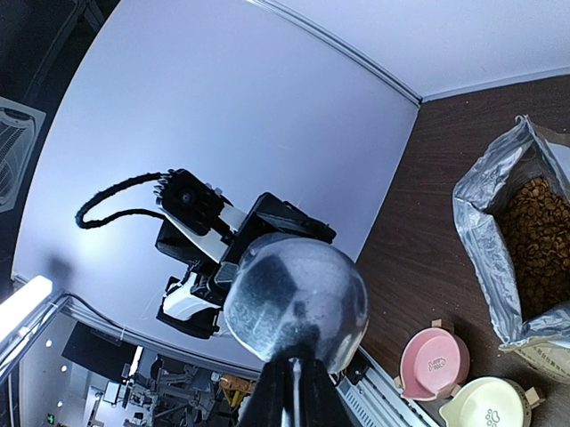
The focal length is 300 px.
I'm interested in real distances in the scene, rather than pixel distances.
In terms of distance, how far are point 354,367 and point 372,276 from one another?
238 mm

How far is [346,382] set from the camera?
645 mm

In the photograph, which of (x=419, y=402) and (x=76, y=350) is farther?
(x=76, y=350)

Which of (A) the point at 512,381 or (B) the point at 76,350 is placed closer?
(A) the point at 512,381

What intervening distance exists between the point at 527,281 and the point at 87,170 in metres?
0.874

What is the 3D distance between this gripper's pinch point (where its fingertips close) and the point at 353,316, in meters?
0.029

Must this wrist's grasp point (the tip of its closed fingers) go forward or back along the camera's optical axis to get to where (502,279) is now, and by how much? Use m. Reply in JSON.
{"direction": "forward", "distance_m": 0.099}

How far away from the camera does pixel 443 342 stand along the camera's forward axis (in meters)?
0.443

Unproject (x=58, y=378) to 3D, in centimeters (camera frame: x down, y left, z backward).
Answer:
(202.8, 280.7, -252.2)

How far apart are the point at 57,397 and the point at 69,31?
4.261 meters

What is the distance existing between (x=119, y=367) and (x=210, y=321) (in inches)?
19.86

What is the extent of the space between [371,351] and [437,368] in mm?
214

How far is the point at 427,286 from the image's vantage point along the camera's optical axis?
568mm

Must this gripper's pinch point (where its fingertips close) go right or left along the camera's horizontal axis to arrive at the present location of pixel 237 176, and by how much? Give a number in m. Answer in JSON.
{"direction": "left", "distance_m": 0.136}

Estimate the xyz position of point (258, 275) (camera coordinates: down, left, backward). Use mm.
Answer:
(23, 11, -109)

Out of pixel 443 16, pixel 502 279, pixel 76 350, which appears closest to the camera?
pixel 502 279

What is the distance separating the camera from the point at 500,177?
0.211m

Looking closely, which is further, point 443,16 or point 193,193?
point 443,16

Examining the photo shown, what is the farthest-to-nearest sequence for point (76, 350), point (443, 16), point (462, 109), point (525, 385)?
1. point (76, 350)
2. point (462, 109)
3. point (443, 16)
4. point (525, 385)

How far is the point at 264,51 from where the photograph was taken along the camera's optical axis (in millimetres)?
750

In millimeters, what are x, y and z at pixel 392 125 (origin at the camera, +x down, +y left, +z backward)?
(-267, -320, -880)

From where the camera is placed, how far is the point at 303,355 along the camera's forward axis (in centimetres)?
8.8

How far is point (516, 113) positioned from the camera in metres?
0.495

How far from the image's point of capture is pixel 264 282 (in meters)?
0.106

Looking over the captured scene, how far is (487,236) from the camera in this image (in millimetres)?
219

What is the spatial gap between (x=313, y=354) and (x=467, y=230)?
0.209 metres

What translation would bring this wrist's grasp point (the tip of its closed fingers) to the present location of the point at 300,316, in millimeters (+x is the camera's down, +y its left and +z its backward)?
(-20, -2, -4)
